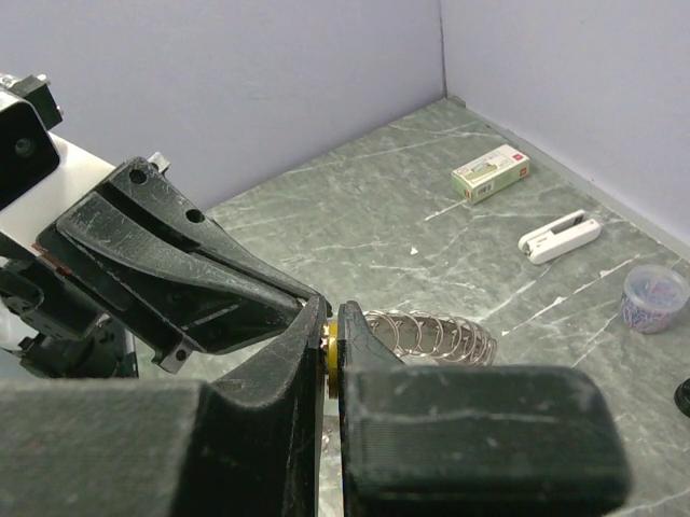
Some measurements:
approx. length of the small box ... 119 mm
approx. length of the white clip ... 102 mm
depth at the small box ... 654 mm
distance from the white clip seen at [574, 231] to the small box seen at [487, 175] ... 156 mm
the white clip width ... 42 mm
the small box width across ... 60 mm
